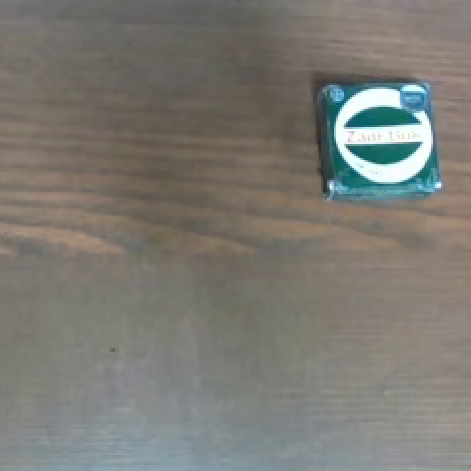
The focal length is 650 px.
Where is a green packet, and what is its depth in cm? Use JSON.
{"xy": [378, 141], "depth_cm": 36.1}
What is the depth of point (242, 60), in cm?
38.8
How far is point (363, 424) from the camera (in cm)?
36.1
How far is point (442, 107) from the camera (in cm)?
39.5
